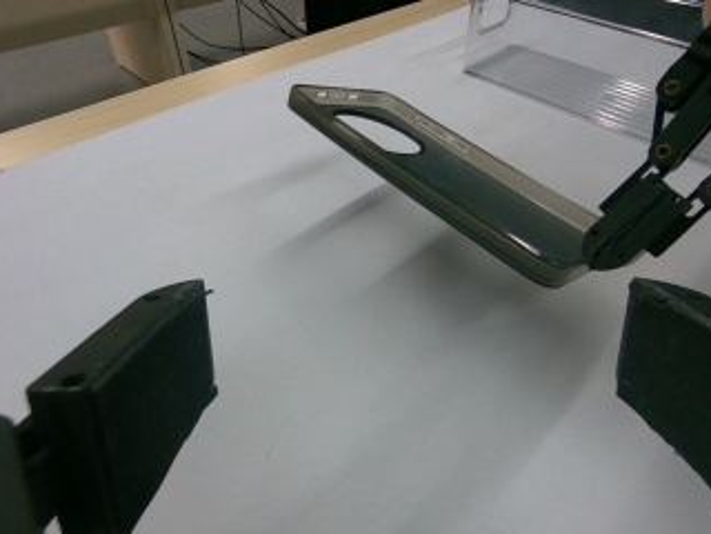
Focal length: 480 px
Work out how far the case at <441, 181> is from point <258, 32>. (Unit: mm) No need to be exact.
~2121 millimeters

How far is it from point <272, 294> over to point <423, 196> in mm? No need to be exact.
~101 millimeters

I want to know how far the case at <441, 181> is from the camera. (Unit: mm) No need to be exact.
~211 millimeters

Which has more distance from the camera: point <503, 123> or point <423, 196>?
Point <503, 123>

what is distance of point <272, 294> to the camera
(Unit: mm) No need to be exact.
~254 millimeters

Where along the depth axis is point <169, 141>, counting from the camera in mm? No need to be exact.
~360 millimeters

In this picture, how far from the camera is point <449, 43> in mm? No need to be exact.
~498 millimeters

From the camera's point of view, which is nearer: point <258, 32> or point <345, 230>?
Point <345, 230>

